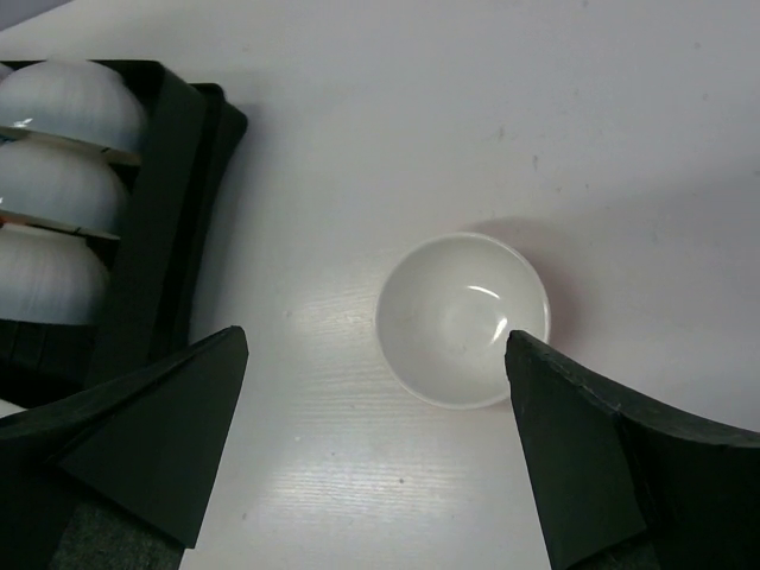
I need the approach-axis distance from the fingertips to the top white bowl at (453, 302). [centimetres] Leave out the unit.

14

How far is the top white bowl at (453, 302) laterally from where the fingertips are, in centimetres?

5 to the right

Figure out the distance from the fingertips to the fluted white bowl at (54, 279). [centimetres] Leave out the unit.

30

